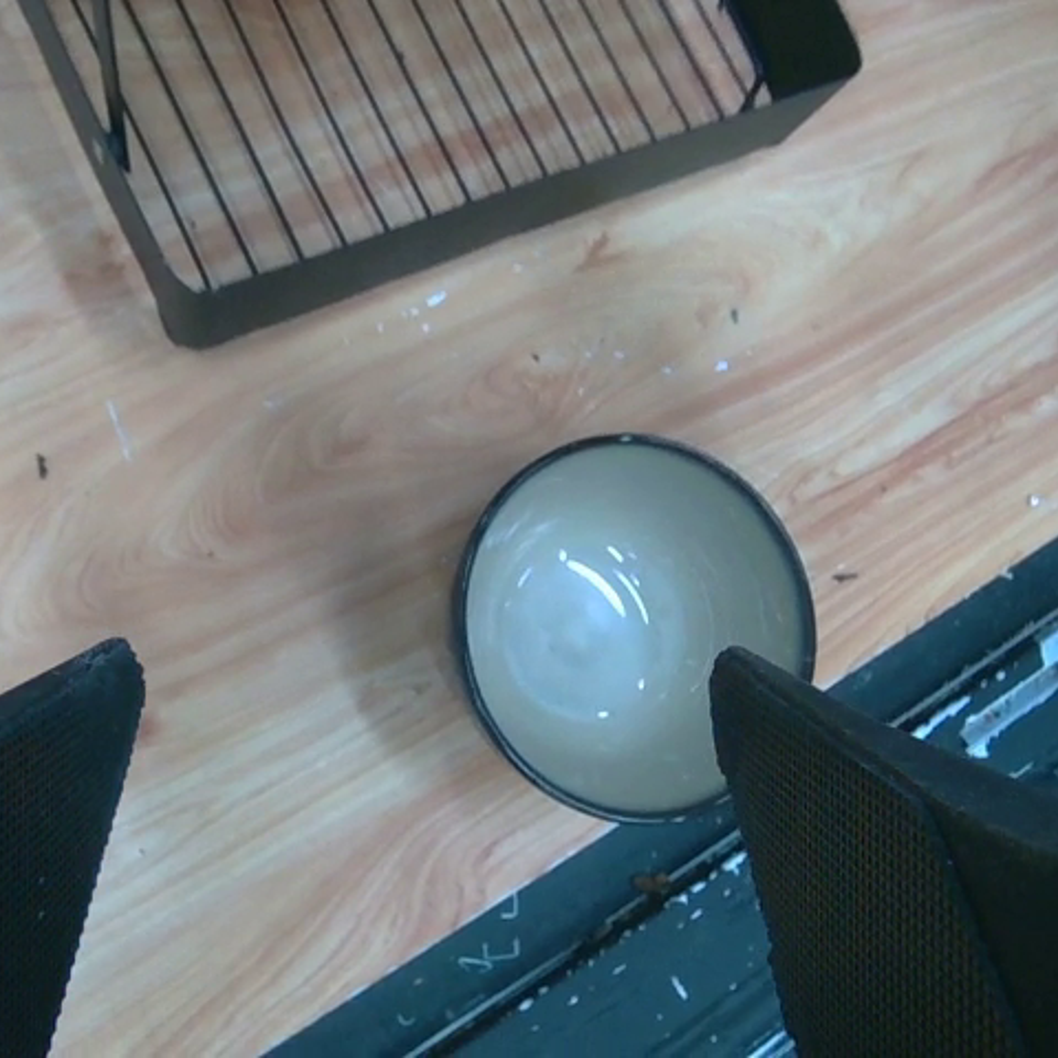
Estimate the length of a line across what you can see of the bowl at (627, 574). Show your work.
True size: about 12.2 cm
Edges: (518, 767), (735, 475)
Apparent size = sqrt((735 - 518)^2 + (767 - 475)^2) = 364 px
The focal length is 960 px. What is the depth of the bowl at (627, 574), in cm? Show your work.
Depth = focal length * true size / apparent size = 960 * 12.2 / 364 = 32.2 cm
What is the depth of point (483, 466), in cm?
36.9
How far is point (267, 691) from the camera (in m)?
0.33
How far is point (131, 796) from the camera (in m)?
0.32
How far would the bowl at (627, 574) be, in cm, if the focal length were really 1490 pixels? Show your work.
Depth = focal length * true size / apparent size = 1490 * 12.2 / 364 = 49.9 cm
